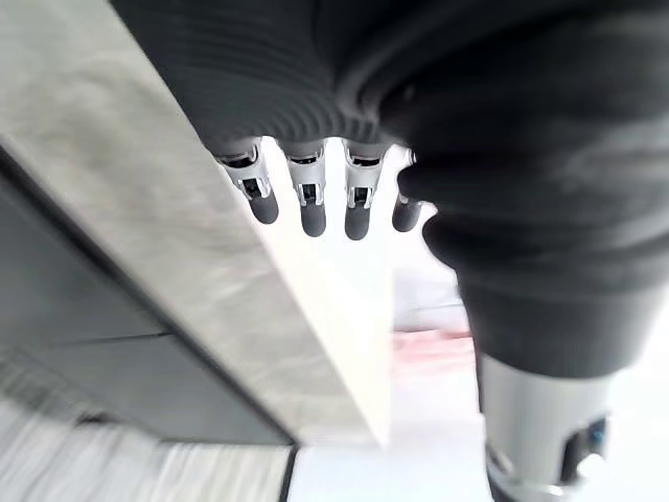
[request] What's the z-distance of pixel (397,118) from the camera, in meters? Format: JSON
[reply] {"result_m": 0.061}
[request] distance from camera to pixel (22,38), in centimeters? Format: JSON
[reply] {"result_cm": 17.7}
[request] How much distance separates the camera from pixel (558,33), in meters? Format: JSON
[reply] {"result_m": 0.048}
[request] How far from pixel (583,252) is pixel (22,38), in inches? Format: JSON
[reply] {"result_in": 11.0}
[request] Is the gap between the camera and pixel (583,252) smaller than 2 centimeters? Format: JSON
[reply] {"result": false}
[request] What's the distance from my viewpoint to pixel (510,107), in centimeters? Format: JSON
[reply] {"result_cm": 5.2}
